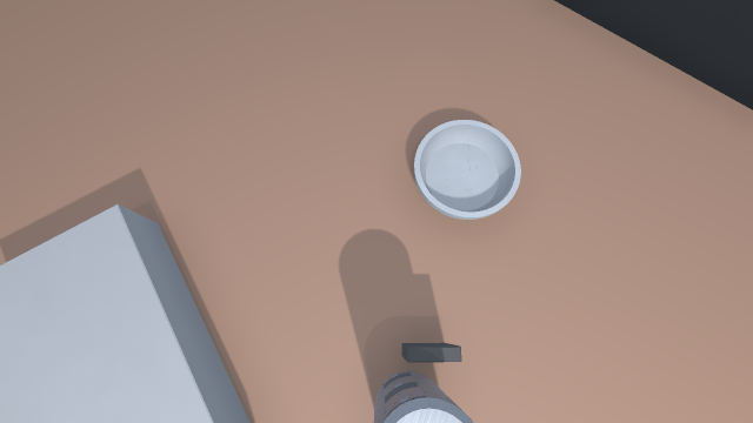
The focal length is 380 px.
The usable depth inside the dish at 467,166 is 0.02 m.
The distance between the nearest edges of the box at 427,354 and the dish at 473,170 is 0.10 m.
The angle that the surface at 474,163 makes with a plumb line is 90 deg.
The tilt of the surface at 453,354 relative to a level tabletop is 0 deg.
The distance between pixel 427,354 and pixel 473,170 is 0.17 m.
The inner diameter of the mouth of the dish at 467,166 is 0.08 m.
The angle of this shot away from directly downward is 17 deg.
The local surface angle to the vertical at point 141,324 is 90 deg.
